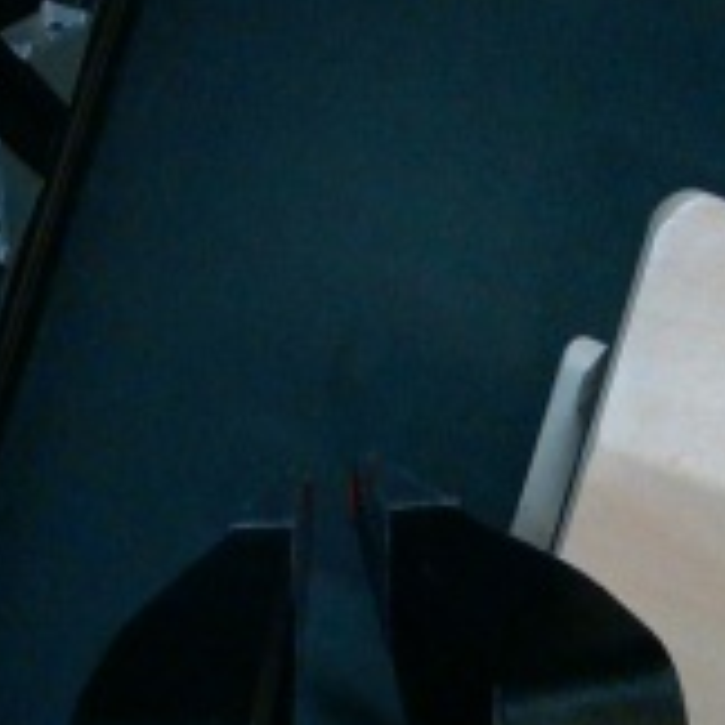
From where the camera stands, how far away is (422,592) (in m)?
0.101

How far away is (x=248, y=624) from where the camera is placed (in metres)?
0.086

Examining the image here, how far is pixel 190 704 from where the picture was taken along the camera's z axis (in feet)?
0.234

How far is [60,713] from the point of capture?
257mm

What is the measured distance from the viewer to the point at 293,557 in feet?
0.358

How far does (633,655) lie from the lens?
0.249 feet

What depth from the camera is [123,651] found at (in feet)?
0.263

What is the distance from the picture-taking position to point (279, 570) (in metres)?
0.101

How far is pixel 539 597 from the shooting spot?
88 millimetres

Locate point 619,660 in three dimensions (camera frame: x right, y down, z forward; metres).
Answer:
(0.028, 0.024, 0.075)

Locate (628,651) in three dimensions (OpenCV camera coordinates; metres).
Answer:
(0.029, 0.024, 0.076)
